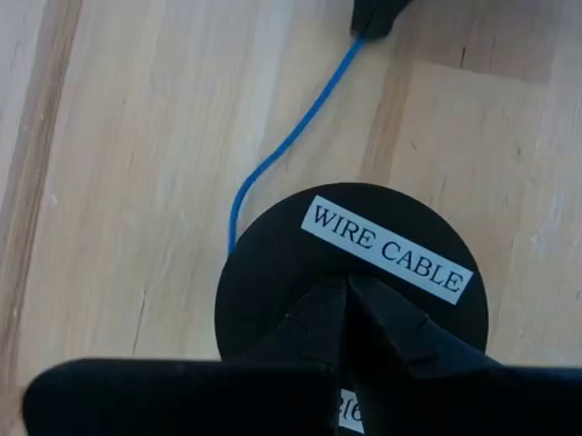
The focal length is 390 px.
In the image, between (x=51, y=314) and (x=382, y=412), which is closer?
(x=382, y=412)

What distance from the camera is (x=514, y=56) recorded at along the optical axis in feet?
0.42

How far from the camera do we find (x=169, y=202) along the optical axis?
13.4cm

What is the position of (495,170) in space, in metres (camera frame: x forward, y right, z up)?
(0.127, 0.067, 0.016)

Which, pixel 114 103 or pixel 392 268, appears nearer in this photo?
pixel 392 268

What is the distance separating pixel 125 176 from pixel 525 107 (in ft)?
0.45

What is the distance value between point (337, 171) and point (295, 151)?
1.6 centimetres

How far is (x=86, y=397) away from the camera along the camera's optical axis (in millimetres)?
36

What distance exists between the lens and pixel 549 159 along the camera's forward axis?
0.411 feet

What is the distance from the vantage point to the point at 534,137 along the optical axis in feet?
0.41

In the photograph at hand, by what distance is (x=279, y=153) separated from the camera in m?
0.13

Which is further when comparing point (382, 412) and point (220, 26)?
point (220, 26)

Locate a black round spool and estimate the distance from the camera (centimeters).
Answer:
(354,267), 10.2 centimeters

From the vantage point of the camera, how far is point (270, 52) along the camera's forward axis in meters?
0.14

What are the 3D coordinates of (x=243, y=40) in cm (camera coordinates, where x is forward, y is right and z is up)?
(13.6, -1.6, 6.1)

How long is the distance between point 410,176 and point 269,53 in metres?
0.06

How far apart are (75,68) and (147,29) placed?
1.14 inches

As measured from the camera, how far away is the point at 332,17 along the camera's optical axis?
5.27 inches
